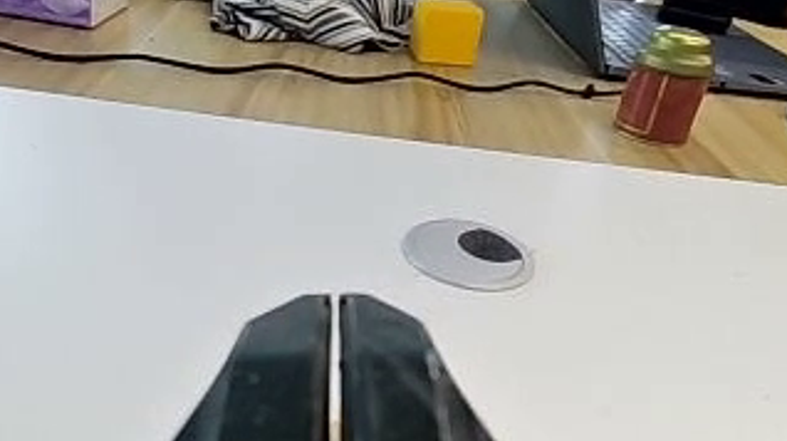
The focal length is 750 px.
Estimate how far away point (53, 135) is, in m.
0.381
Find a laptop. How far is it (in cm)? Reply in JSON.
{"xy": [582, 30], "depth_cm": 68.1}
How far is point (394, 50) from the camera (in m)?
0.647
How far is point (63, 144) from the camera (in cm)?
37.2
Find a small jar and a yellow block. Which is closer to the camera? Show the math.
Small jar: at (671, 75), depth: about 50.0 cm
Yellow block: at (446, 30), depth: about 62.2 cm
Comparison: 50.0 < 62.2
Answer: small jar
